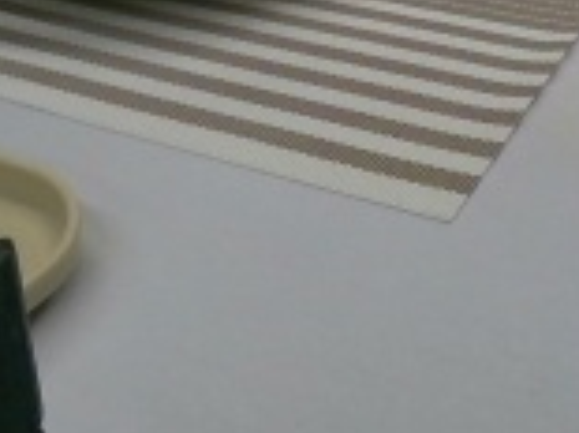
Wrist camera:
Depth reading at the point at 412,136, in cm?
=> 26.7 centimetres.
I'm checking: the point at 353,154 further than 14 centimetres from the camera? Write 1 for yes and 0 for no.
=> 1
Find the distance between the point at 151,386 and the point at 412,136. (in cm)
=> 12.8 centimetres.
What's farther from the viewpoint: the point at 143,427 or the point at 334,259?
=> The point at 334,259.
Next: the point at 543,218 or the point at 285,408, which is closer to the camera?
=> The point at 285,408.
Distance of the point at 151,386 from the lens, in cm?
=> 18.1 centimetres.
